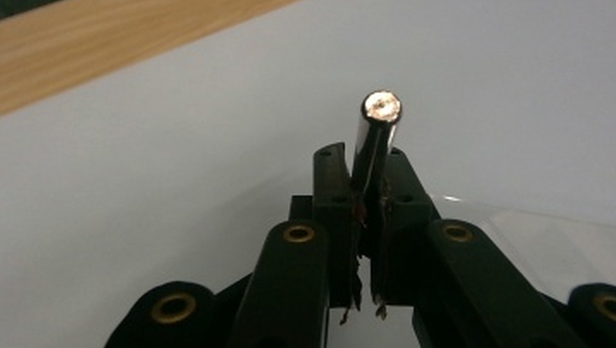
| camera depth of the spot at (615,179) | 151mm. |
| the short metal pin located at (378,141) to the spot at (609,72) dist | 177mm. |
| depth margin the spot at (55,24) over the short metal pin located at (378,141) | 138mm. |
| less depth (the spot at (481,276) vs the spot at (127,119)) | The spot at (481,276). |
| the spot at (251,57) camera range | 179mm. |
